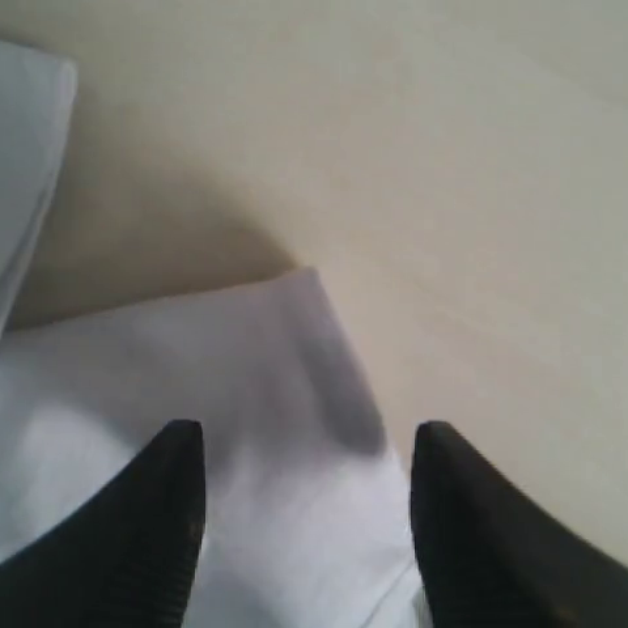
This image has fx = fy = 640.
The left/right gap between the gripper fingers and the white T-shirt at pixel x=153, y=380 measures 3 centimeters to the left.
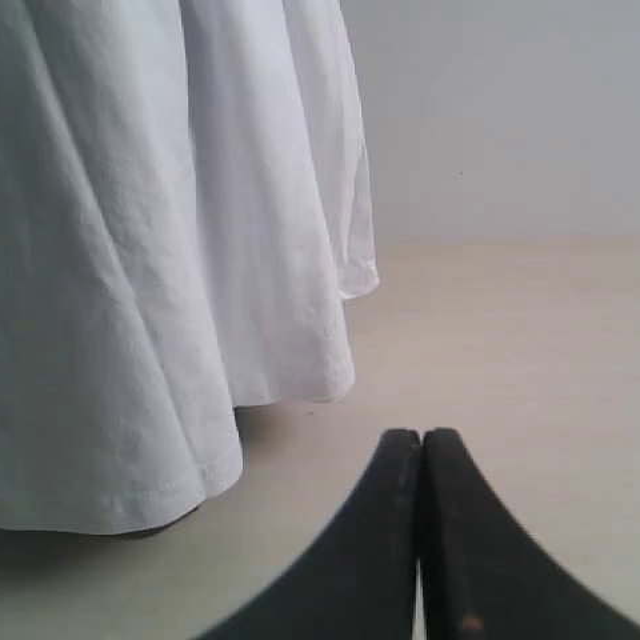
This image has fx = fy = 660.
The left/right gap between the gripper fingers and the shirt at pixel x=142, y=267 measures 10 centimeters to the left.
